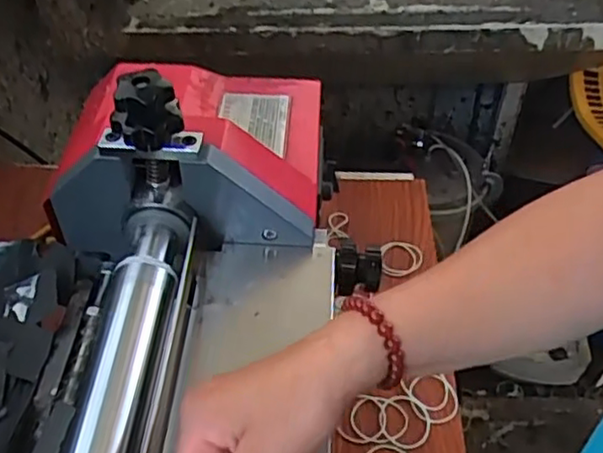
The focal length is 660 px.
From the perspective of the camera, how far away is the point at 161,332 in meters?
0.428

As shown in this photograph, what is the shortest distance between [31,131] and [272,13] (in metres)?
0.545

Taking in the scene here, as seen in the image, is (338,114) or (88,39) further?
(338,114)

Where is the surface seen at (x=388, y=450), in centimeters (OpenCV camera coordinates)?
(7.8, 20.0, 59.9)

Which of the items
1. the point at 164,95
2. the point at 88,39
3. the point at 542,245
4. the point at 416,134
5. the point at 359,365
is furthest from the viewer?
the point at 416,134

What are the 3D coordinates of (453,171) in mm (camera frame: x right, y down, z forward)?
(309, -112, 1353)

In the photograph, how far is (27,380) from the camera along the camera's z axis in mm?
497

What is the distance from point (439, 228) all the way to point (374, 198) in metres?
0.514

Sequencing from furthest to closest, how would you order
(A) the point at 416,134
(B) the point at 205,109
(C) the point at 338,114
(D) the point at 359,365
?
(C) the point at 338,114 → (A) the point at 416,134 → (B) the point at 205,109 → (D) the point at 359,365

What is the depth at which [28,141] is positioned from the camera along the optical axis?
1.203 m

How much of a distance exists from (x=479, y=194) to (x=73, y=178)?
1.008 metres

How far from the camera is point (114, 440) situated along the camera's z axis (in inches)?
14.61

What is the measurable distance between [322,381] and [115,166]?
226 mm

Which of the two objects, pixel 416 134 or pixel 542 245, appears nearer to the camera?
pixel 542 245

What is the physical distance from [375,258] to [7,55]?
2.840 feet

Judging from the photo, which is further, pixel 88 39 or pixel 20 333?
pixel 88 39

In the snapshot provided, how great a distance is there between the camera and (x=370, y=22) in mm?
932

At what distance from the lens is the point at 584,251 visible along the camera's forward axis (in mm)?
376

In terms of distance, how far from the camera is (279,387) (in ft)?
1.086

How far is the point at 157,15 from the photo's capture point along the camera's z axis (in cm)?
95.4

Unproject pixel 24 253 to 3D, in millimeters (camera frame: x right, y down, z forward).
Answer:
(-230, 22, 545)

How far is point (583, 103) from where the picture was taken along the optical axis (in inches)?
55.32

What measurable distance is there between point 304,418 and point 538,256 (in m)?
0.162
